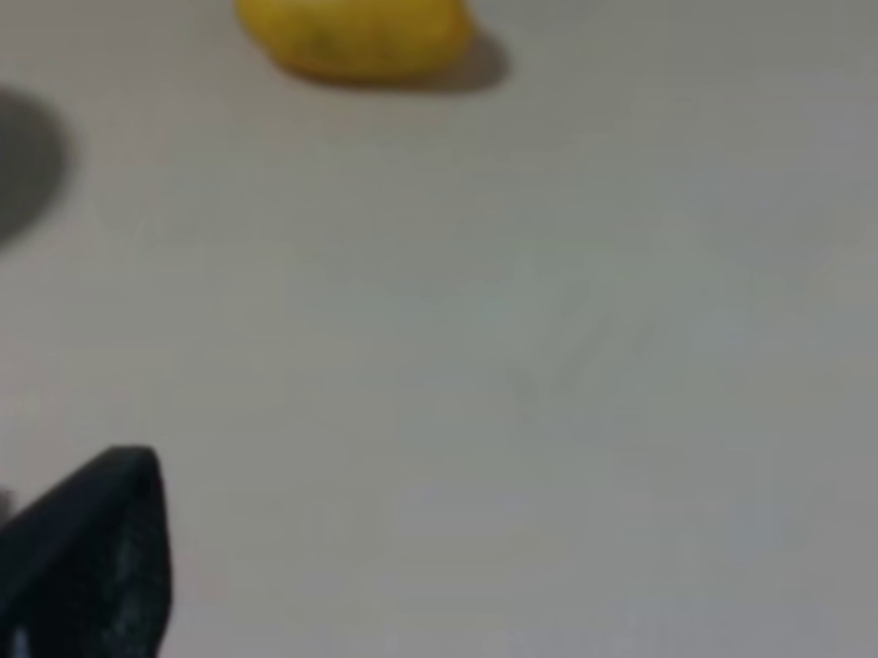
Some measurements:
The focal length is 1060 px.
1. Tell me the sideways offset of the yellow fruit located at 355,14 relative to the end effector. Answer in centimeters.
Left 6.5 cm
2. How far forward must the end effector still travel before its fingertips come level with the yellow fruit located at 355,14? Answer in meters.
0.413 m
